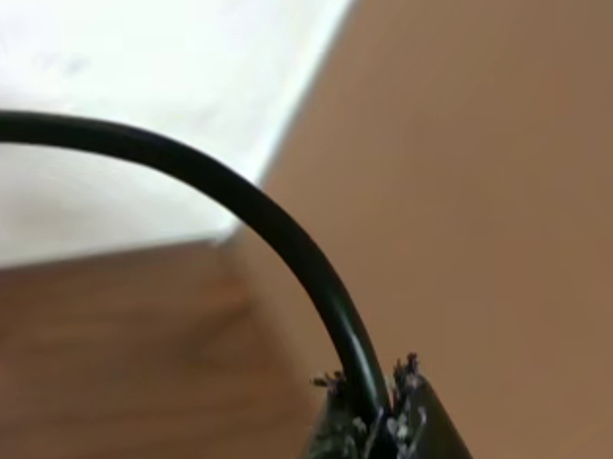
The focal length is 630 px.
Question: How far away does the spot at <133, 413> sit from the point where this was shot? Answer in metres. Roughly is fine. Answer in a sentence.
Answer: The distance between the lens and the spot at <133, 413> is 0.40 m.

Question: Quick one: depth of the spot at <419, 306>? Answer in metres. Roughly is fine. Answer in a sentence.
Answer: The depth of the spot at <419, 306> is 0.38 m.

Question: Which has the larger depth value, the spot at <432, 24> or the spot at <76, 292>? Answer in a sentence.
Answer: Given the spot at <432, 24> and the spot at <76, 292>, the farther one from the lens is the spot at <76, 292>.

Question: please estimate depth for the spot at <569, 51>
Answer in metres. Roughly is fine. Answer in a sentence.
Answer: In this image, the depth of the spot at <569, 51> is roughly 0.28 m.

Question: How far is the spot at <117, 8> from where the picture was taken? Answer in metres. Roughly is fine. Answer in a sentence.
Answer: From where the picture was taken, the spot at <117, 8> is about 0.33 m away.

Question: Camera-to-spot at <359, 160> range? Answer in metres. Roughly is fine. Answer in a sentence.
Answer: The spot at <359, 160> has a depth from the camera of 0.41 m.

